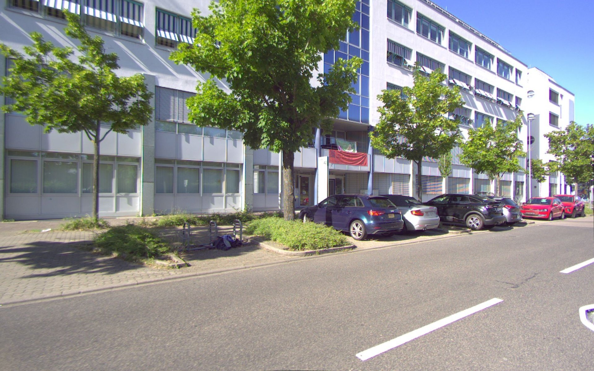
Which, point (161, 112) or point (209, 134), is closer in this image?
point (161, 112)

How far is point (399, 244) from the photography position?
29.0ft

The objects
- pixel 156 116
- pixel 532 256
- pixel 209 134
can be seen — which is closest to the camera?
pixel 532 256

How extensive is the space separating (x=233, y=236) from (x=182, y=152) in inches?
365

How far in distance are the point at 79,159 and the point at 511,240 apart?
56.4ft

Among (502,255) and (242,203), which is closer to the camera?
(502,255)

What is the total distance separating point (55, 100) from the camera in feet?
29.2

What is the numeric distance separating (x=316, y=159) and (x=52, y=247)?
12.2 meters

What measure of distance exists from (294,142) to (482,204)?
9.03m

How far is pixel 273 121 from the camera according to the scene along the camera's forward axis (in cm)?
836

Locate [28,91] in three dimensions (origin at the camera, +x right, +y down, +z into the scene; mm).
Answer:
(-8543, -2917, 9619)

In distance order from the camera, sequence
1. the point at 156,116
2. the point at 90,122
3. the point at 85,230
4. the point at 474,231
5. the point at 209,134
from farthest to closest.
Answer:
the point at 209,134
the point at 156,116
the point at 474,231
the point at 90,122
the point at 85,230

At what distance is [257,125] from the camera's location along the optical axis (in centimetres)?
892

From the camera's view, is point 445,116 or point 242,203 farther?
point 242,203

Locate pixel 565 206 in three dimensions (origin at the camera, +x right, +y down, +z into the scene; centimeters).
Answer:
(1933, 127, 2215)

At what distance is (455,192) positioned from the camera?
3248cm

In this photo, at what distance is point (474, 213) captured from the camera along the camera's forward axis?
1331 cm

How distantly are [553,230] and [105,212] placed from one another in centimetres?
1943

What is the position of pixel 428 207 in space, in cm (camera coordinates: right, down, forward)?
(471, 69, 1113)

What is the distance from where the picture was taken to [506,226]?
13622mm

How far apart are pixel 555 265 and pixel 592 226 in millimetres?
11265

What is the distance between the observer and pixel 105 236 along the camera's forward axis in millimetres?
7355

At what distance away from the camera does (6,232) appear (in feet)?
29.5
